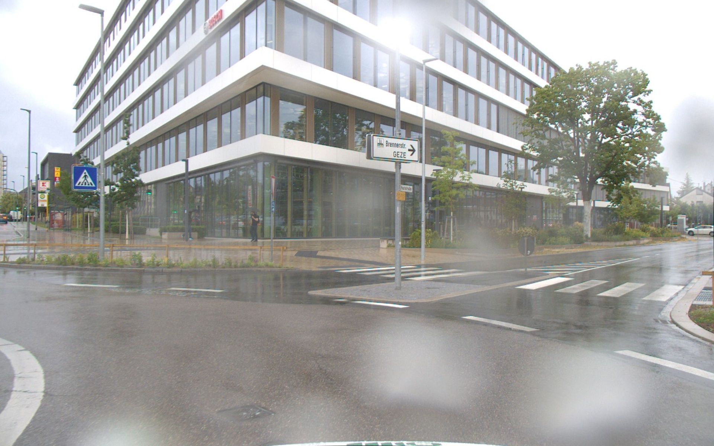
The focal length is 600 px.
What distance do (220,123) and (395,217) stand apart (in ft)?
52.3

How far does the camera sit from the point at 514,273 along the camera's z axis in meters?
19.2

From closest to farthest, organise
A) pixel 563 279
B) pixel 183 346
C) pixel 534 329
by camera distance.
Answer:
pixel 183 346 → pixel 534 329 → pixel 563 279

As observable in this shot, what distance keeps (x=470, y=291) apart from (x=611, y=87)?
36149 millimetres

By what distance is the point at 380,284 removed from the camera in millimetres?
15088

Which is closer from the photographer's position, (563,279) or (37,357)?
(37,357)

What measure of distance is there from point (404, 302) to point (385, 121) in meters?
39.5

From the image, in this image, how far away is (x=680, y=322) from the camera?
10293 mm

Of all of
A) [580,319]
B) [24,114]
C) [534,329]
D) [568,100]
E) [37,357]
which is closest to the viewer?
[37,357]

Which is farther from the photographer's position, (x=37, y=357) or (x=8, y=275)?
(x=8, y=275)

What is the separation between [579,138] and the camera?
152 ft

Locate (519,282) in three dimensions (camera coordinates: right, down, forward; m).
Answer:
(4.28, 1.65, 16.41)

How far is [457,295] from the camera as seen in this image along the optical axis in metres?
13.2

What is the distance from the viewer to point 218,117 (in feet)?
145

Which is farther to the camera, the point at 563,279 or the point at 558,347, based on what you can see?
the point at 563,279

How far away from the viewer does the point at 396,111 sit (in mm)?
45866

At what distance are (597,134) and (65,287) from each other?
39433 mm

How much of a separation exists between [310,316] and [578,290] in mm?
8153

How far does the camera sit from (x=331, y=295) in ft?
43.5

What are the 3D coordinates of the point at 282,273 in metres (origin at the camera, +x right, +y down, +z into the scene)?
(-2.58, 1.67, 19.34)

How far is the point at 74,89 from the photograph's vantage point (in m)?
19.4

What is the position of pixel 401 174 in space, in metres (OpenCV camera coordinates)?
(3.22, -3.62, 50.79)

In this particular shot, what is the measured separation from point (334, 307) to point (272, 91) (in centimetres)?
2883
